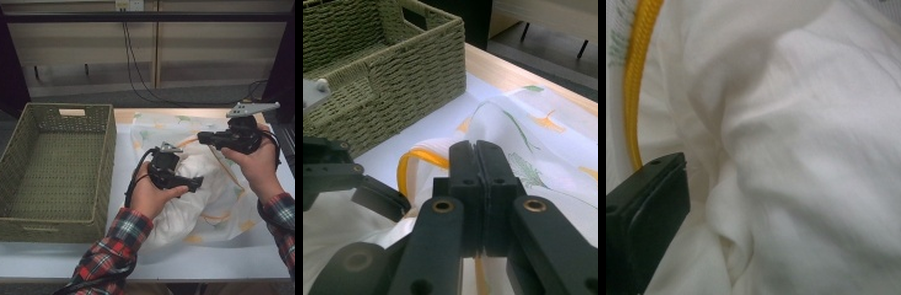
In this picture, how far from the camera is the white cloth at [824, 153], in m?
0.070 m, roughly.

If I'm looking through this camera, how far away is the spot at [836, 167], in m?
Looks like 0.069 m.

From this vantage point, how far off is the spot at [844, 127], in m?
Depth: 0.069 m.

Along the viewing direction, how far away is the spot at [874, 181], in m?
About 0.067 m from the camera.

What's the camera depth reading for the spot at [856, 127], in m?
The spot at [856, 127] sits about 0.069 m away.

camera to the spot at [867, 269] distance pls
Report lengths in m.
That's 0.067 m.

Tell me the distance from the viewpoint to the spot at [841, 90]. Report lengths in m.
Close to 0.073 m.

